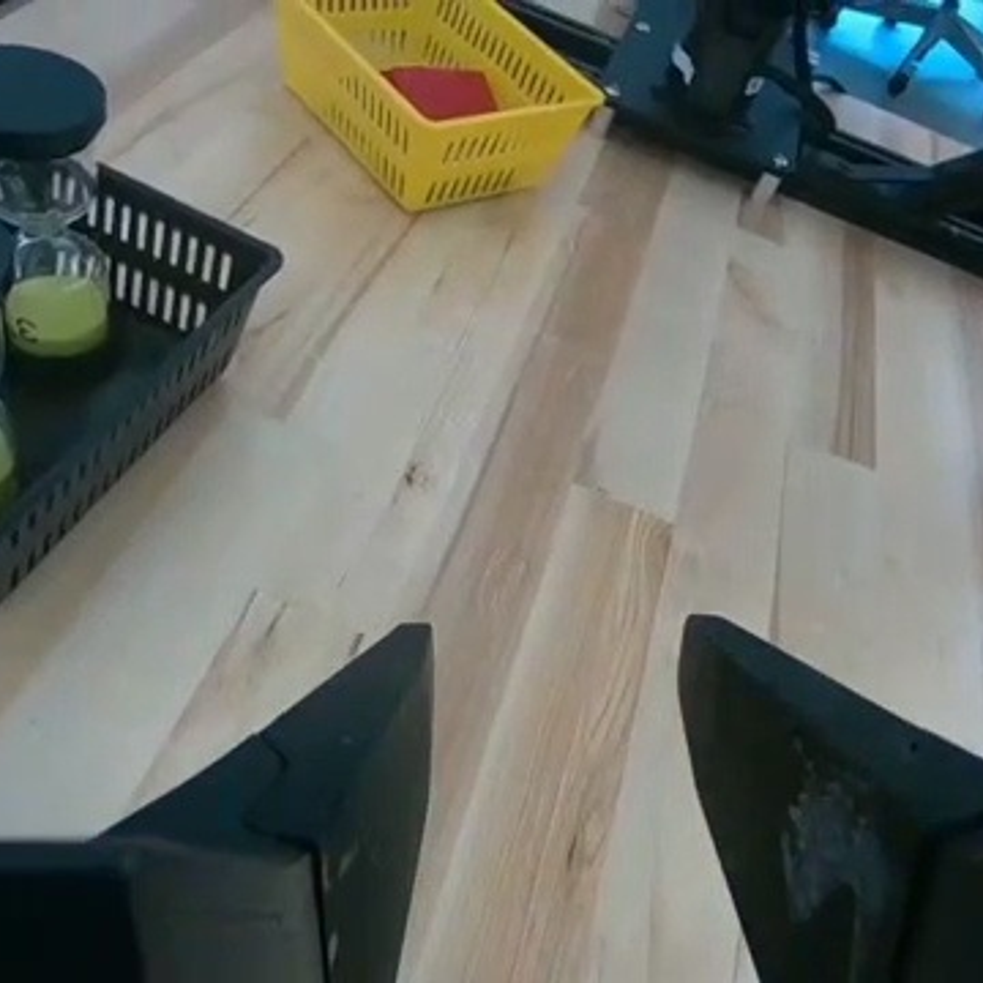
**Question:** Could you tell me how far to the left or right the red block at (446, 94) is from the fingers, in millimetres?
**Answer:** It's 33 mm left.

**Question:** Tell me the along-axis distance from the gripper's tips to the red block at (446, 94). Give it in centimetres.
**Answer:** Approximately 40.3 cm.

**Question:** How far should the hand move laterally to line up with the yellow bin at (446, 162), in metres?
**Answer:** 0.030 m left.

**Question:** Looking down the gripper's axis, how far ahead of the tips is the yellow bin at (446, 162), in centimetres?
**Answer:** About 34.5 cm along the axis.

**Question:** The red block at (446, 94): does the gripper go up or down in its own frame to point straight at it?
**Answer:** Move up.

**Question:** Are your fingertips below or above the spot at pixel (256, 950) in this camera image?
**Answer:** The fingertips appear above the spot at pixel (256, 950) in the camera image.

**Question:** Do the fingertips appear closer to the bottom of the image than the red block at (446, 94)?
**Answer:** Yes.

